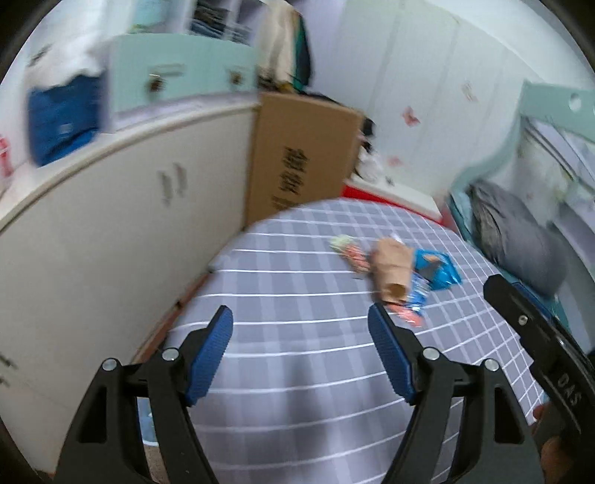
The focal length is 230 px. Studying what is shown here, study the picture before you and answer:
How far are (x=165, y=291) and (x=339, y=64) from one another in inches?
64.96

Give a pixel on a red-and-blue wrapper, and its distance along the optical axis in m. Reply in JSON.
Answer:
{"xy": [411, 305], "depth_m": 0.245}

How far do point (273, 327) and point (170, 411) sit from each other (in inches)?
6.67

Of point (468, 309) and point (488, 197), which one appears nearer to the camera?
point (468, 309)

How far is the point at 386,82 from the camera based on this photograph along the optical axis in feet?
3.73

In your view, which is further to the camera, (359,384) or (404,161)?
(404,161)

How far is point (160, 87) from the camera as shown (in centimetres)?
47.2

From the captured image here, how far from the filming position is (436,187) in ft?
4.75

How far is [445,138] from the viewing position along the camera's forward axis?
1214 mm

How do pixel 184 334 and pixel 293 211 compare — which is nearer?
pixel 184 334

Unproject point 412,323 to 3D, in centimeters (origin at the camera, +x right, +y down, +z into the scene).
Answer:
(13.5, 8.9, 23.9)

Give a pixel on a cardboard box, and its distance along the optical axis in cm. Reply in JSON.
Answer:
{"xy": [297, 156], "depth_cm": 96.4}

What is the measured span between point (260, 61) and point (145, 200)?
0.85m

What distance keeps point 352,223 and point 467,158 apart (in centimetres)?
153.2

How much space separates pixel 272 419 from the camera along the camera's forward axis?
14.5cm

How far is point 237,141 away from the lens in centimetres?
88.4

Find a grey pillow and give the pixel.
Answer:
(517, 238)

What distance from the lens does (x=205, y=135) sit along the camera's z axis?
683mm

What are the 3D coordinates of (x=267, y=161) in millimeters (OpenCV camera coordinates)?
(-149, -412, 1018)

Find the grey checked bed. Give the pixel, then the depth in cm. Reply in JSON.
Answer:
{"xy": [297, 290], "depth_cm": 25.0}

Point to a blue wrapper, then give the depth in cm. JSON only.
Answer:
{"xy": [442, 272], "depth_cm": 27.3}

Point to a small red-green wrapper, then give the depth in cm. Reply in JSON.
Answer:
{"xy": [347, 249], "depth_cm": 30.4}

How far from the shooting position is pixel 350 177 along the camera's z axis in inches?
53.80
